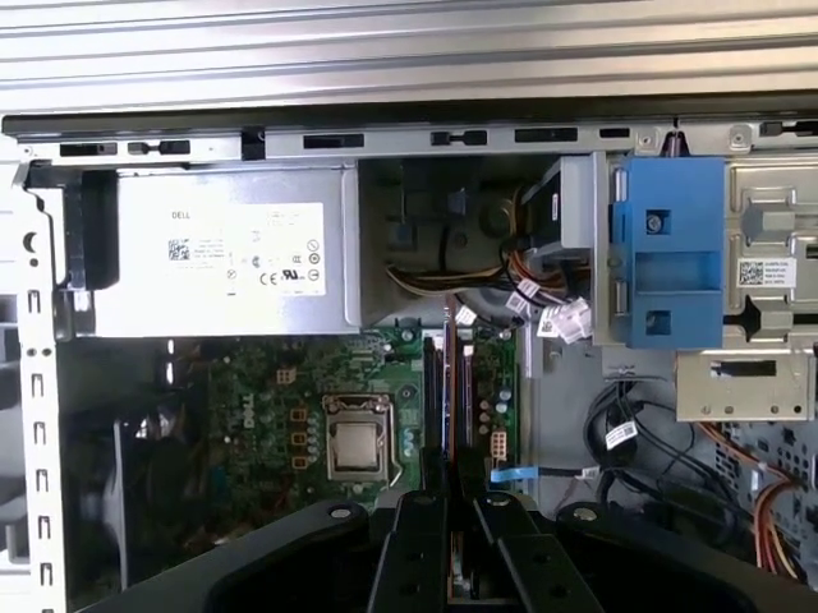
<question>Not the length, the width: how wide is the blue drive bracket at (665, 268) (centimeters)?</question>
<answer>around 4.7 centimeters</answer>
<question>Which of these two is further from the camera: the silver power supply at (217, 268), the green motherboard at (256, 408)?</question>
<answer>the green motherboard</answer>
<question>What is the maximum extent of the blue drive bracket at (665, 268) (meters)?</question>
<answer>around 0.080 meters</answer>
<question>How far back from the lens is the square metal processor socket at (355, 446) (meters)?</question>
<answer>around 0.379 meters</answer>
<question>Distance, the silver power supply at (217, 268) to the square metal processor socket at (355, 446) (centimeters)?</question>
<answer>around 19.3 centimeters</answer>
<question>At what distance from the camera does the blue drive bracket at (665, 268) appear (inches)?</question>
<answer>around 8.6 inches</answer>
